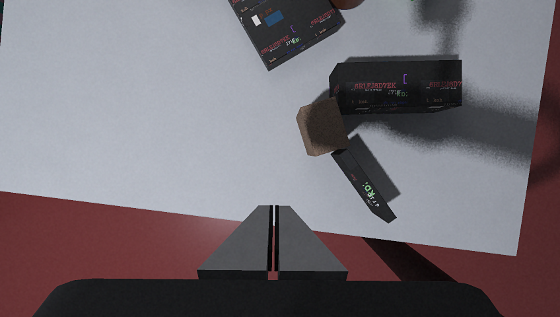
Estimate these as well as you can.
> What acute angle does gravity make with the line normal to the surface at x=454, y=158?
about 0 deg
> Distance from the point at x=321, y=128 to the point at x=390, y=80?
about 12.0 cm
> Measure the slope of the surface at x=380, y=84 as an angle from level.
about 0 deg
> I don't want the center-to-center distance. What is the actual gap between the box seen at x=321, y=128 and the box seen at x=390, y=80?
about 0.8 cm
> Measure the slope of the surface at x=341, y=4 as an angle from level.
about 90 deg
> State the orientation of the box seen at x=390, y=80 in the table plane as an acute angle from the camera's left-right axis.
about 1 deg
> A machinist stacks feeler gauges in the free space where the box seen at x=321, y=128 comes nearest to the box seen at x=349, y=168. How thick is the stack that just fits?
about 0.6 cm
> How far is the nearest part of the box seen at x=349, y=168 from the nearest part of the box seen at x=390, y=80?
about 5.2 cm
